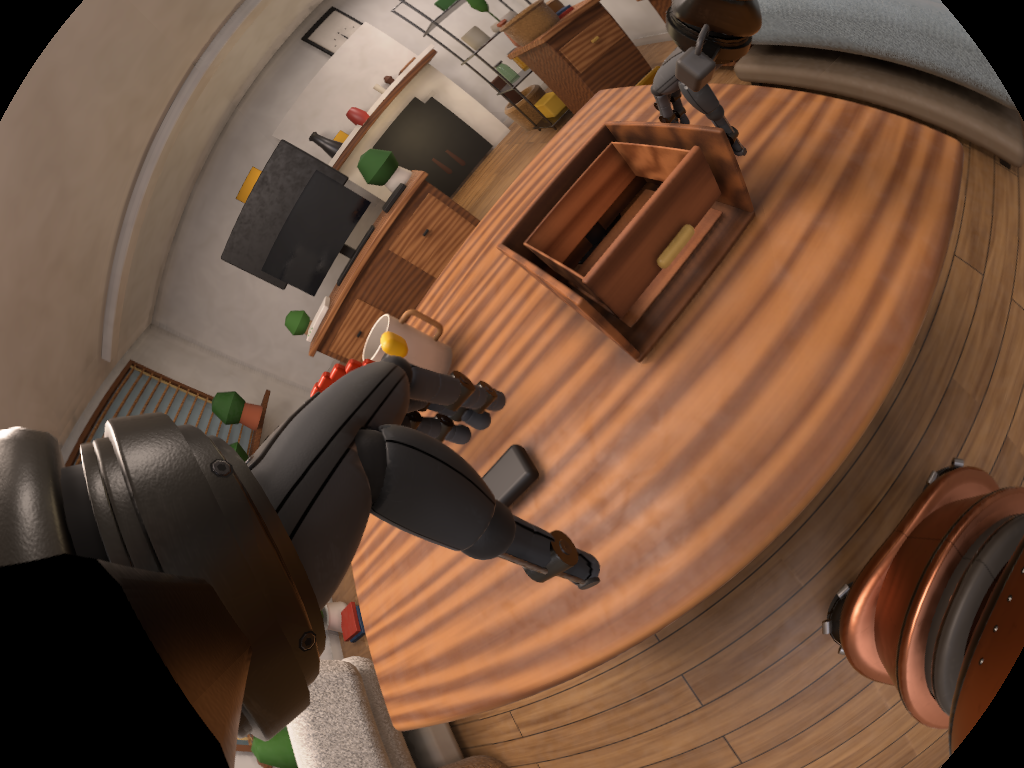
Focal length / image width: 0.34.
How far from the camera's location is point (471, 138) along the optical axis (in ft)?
10.368

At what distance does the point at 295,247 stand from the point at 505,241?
2.486 meters

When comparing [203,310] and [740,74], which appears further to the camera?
[203,310]

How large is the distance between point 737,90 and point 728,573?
2.186 ft

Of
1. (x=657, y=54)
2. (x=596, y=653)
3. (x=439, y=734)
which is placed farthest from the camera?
(x=657, y=54)

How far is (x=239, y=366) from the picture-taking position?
3682 mm

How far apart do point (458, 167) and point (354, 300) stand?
209.8cm

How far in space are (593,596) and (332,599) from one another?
3164 mm

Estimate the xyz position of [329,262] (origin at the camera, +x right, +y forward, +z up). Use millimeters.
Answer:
(-1388, 2277, 924)

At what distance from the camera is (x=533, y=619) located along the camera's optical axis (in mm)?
306

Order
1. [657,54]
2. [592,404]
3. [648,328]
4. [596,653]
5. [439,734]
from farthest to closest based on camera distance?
1. [657,54]
2. [439,734]
3. [592,404]
4. [648,328]
5. [596,653]

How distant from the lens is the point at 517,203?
0.651 m

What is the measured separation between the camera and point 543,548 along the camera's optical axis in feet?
0.327

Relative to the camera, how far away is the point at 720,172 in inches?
10.20

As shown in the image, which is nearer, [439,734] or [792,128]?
[792,128]

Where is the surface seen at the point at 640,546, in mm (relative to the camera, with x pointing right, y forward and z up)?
(113, 267, -142)

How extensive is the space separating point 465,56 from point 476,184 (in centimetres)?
175.3

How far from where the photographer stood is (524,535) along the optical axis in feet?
0.320

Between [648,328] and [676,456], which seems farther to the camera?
[648,328]

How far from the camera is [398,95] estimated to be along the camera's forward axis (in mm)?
2616

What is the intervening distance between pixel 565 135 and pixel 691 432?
2.303 feet

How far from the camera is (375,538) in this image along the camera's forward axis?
0.580 meters

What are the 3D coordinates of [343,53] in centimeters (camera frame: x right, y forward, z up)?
(-171.4, 206.8, 336.2)
